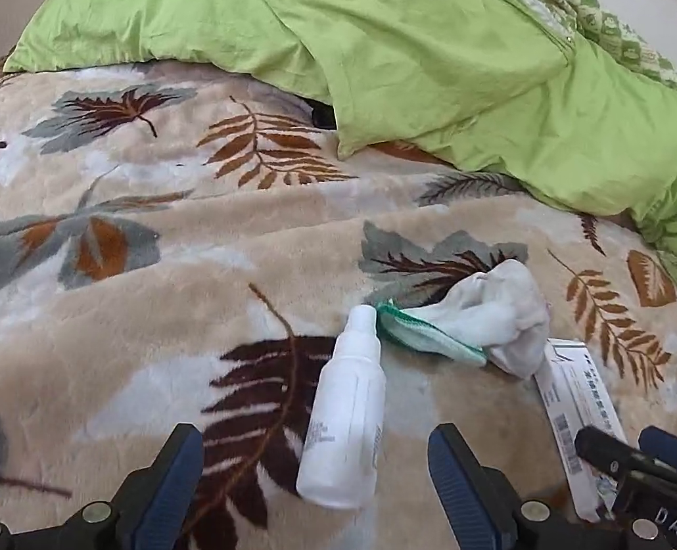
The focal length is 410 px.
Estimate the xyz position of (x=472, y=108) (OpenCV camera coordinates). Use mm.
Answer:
(142, -179, 390)

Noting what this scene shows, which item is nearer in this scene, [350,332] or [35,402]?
[35,402]

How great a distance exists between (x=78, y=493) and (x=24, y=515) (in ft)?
0.09

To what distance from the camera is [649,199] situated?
49.9 centimetres

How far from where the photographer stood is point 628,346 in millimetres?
286

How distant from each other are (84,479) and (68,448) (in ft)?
0.05

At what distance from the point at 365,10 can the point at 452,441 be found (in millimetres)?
368

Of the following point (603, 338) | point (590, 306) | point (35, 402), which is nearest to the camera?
point (35, 402)

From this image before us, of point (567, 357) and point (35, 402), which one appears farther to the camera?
point (567, 357)

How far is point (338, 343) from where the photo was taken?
0.18 metres

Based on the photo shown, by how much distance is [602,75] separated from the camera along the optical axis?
17.18 inches

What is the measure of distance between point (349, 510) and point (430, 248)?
19.3 cm

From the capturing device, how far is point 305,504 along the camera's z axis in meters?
0.14

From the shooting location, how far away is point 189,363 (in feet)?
0.55

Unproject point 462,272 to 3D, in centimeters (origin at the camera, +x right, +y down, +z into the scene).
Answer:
(8.8, -0.3, 27.9)

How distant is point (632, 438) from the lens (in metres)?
0.21

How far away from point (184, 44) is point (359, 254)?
27.7cm

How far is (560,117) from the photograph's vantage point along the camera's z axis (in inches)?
16.81

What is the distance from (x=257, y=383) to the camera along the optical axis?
0.17 meters

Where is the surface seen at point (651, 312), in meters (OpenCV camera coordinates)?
(0.346, 0.028, 0.348)

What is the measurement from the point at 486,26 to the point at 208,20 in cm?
28.9

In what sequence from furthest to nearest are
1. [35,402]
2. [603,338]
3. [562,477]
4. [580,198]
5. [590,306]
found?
[580,198] → [590,306] → [603,338] → [562,477] → [35,402]

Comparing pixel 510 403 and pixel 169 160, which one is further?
pixel 169 160
